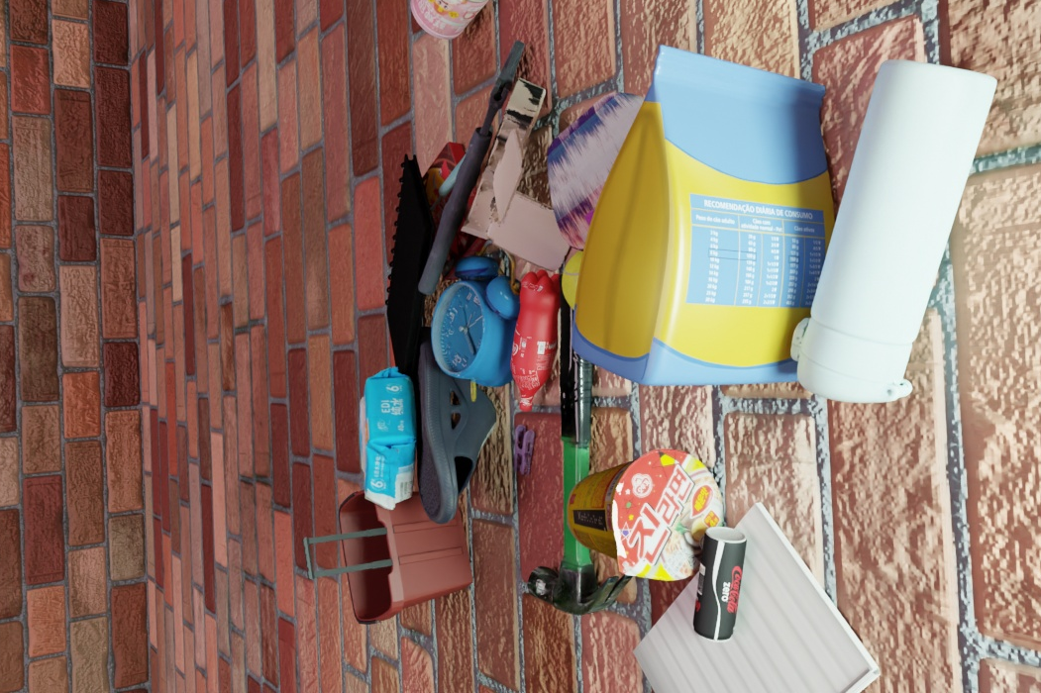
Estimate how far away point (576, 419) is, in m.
0.83
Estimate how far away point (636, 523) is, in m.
0.69
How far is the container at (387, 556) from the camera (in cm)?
102.7
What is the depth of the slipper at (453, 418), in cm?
100.8
